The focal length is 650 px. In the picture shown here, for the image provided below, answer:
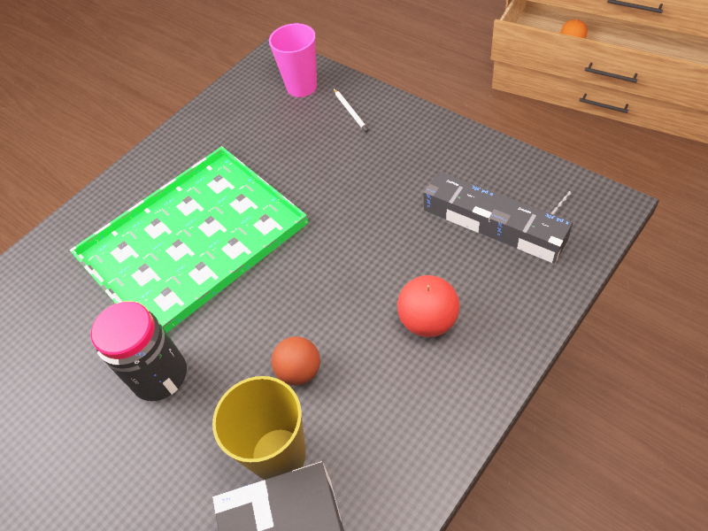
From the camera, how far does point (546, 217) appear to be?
0.822m

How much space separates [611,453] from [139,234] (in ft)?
3.831

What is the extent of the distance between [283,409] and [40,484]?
0.295m

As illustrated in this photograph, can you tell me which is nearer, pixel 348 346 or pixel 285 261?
pixel 348 346

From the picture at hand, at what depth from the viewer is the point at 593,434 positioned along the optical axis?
1.519 meters

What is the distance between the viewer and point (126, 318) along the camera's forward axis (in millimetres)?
695

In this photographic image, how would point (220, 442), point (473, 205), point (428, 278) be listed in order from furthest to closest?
1. point (473, 205)
2. point (428, 278)
3. point (220, 442)

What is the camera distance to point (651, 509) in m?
1.415

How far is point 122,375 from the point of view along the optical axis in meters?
0.712

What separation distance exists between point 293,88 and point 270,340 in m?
0.448

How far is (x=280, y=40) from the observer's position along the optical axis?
102.4 cm

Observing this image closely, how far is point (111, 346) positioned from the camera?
676 millimetres

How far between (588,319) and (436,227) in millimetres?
974

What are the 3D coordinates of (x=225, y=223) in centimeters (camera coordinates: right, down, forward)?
(-18.2, -6.0, 91.6)

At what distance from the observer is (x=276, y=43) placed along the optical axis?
1.019m

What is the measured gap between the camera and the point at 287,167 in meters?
0.970

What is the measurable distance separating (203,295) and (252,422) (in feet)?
0.671

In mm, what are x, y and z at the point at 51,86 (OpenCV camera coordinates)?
(-1156, -686, 2473)

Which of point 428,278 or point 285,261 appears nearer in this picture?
point 428,278

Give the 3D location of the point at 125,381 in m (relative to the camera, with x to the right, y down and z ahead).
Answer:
(-0.258, 0.131, 0.731)

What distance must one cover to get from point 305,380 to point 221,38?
212.7 centimetres

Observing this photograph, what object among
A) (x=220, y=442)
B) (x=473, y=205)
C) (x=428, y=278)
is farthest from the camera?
(x=473, y=205)

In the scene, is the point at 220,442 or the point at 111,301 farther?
the point at 111,301
